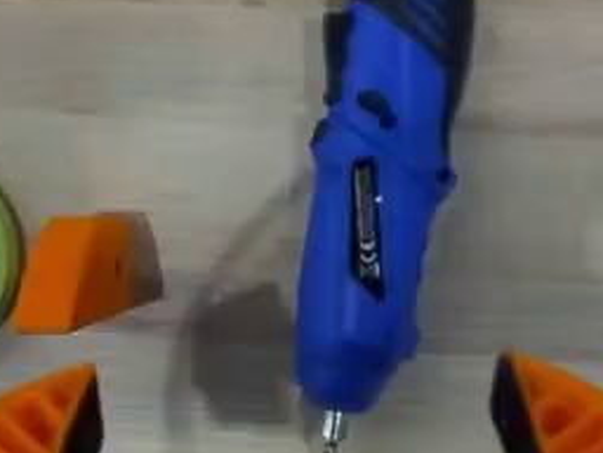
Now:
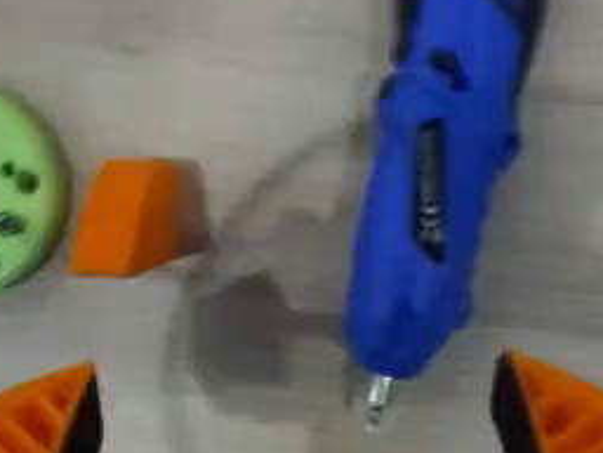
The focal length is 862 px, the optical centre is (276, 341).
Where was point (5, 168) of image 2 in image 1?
out of view
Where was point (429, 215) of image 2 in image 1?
[367, 251]
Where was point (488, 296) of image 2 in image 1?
[435, 325]
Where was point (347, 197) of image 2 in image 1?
[292, 238]
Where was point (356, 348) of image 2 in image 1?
[308, 384]
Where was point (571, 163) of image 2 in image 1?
[509, 191]
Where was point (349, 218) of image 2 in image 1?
[298, 258]
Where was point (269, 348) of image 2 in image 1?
[229, 389]
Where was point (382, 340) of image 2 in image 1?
[332, 375]
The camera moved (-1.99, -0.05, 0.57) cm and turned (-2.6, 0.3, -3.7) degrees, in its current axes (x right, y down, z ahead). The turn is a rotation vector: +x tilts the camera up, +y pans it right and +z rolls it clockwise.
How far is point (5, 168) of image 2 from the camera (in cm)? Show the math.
Same point in image 1: out of view, so can't triangulate
Depth by eye ≈ 34.3 cm
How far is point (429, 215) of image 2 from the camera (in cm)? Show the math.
Same point in image 1: (367, 251)
Lens distortion: small
Corrected for the turn = (367, 251) rotated by (2.6, -0.3, 3.7) degrees = (370, 217)
Disparity in x = 370 - 429 = -59 px
Pixels from centre = 370 - 276 = 94 px
Depth = (focal length × move right - pixels from centre × move ahead) / disparity = (862 × (-1.99) - 94 × 0.57) / (-59) = (-1715.38 - 53.58) / (-59) = -1768.96 / (-59) = 30.0 cm
